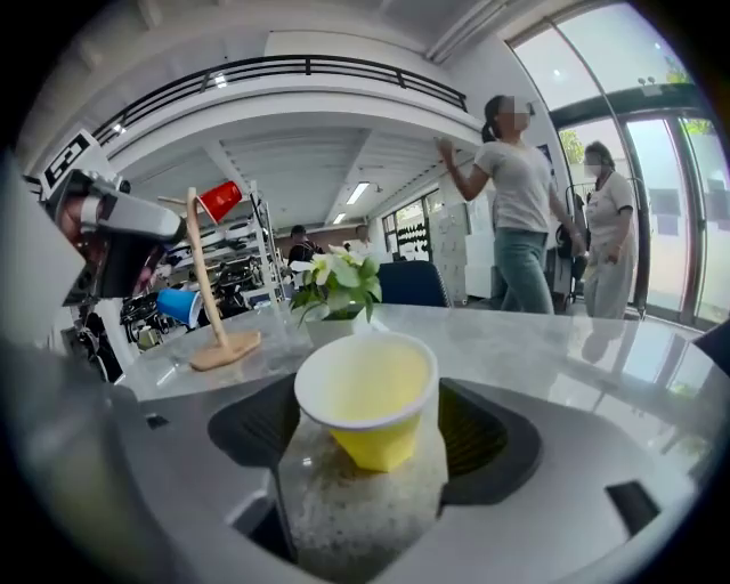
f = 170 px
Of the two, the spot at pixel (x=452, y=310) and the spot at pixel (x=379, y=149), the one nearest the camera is the spot at pixel (x=452, y=310).
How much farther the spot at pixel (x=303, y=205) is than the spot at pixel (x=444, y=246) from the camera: 1.12m.
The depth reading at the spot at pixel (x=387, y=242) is 5.42m.
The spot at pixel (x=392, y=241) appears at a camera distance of 5.32m.
